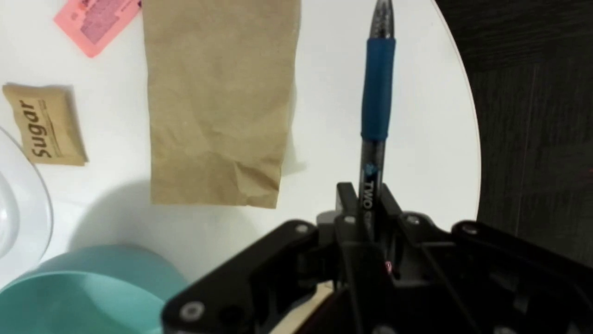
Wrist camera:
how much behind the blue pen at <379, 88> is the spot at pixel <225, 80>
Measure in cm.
roughly 11.2 cm

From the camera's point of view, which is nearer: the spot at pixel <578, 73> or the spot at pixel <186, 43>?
the spot at pixel <186, 43>

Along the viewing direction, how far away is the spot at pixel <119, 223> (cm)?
roughly 30.0 cm

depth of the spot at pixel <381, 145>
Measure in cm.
roughly 14.7 cm

